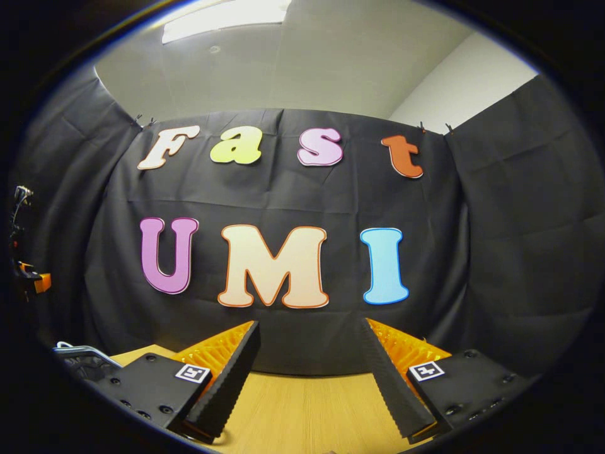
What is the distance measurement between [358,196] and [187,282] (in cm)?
71.0

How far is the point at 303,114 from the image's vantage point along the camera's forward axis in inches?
33.98

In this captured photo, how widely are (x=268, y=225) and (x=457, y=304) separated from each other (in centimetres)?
90.8

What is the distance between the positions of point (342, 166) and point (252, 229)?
455 millimetres

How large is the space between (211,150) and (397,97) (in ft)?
6.727

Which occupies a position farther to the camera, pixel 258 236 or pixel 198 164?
pixel 198 164

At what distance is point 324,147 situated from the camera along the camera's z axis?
2.629 feet

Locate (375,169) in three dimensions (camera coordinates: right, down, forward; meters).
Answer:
(0.304, -0.274, 0.781)

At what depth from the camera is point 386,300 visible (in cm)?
61.7

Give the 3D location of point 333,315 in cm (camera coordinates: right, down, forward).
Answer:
(10.0, 32.7, 59.5)

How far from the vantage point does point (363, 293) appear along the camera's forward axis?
62.4cm

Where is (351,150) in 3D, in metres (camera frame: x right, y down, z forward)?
(0.210, -0.381, 0.806)

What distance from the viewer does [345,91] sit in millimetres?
1643

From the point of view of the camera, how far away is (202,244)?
24.92 inches

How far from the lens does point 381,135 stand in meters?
0.850

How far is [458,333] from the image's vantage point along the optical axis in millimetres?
603

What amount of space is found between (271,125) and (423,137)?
0.820 metres

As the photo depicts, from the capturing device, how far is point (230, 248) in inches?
25.06

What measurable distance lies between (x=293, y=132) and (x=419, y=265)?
831mm

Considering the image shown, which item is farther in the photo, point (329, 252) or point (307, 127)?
point (307, 127)

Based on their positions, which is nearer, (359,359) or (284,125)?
(359,359)
